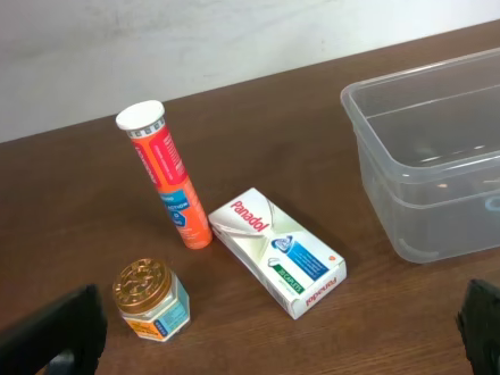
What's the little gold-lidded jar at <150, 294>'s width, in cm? 5.8 centimeters
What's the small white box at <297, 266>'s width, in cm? 5.2 centimeters
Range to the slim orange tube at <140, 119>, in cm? 25.5 centimeters
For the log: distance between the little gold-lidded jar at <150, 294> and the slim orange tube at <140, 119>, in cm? 11.9 centimeters
